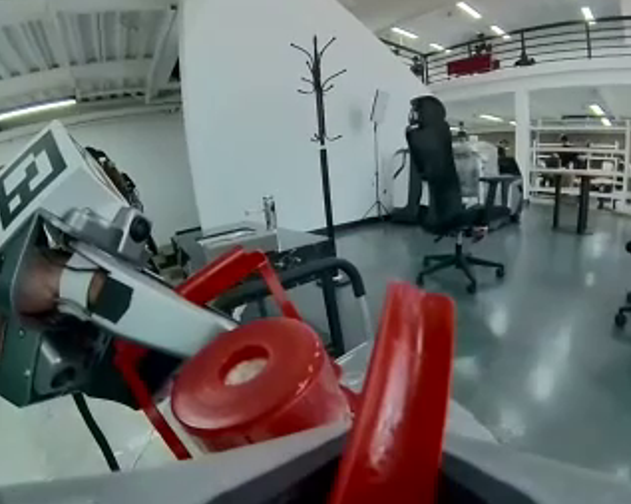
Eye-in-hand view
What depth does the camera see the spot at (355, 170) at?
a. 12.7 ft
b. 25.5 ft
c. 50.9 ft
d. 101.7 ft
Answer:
a. 12.7 ft
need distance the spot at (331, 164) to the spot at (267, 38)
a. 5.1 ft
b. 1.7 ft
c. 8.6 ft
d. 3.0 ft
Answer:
a. 5.1 ft
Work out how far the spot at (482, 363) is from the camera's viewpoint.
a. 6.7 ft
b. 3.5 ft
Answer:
b. 3.5 ft
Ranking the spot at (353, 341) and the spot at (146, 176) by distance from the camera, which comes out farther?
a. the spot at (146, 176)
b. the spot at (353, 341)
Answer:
a. the spot at (146, 176)
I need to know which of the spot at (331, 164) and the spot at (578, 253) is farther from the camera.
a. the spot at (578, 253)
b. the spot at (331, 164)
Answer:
b. the spot at (331, 164)
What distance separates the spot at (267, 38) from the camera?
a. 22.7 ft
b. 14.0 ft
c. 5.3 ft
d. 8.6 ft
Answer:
d. 8.6 ft
